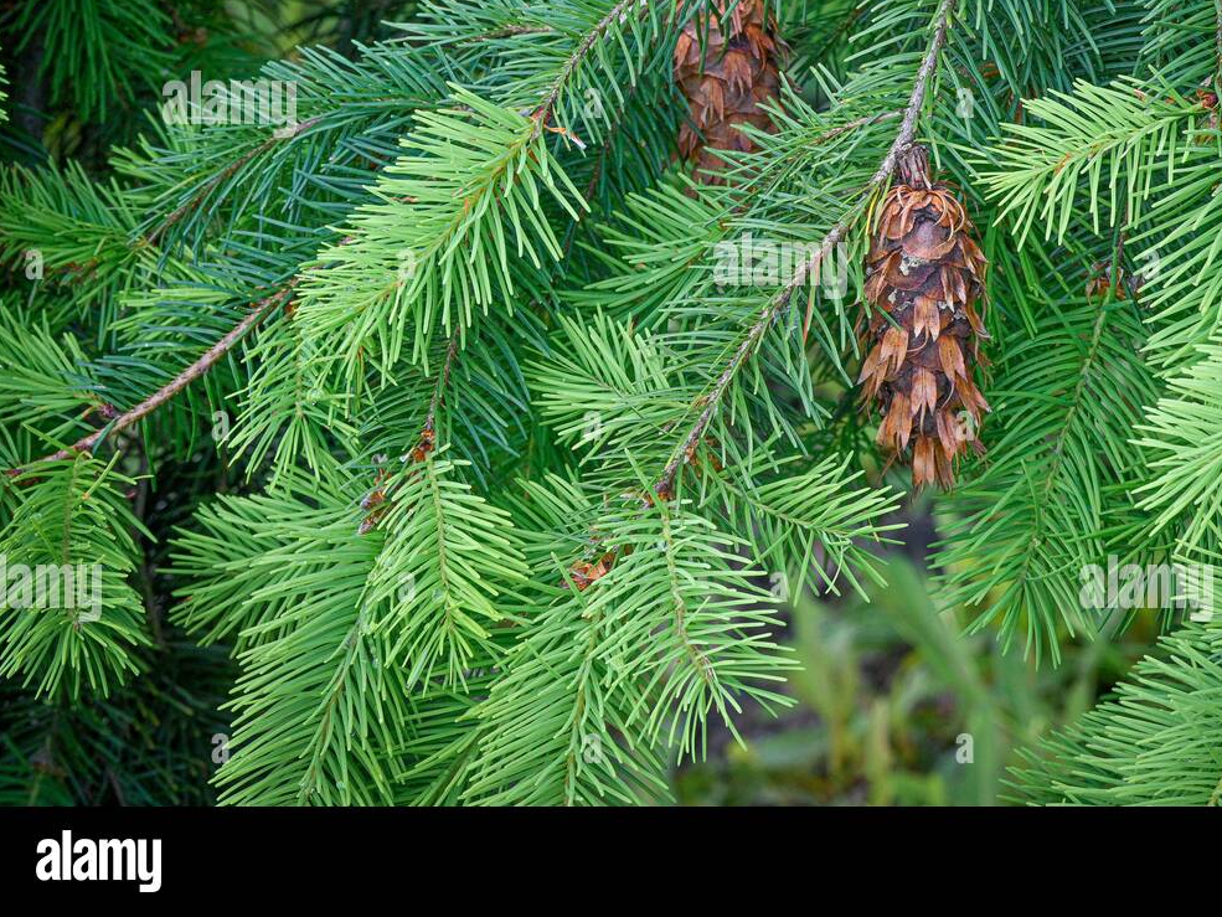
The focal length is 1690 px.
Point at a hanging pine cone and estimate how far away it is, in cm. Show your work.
Location: (924, 325)
Edge pixels: (918, 148), (927, 483)
Size in the image = √((927 - 918)² + (483 - 148)²) = 335 px
Physical size ≈ 7.8 cm
Depth = focal length · physical size / size in the image = 1690 · 7.8 / 335 = 39.3 cm
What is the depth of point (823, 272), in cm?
40.2
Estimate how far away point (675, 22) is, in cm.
44.2
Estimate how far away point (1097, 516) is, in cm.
42.4
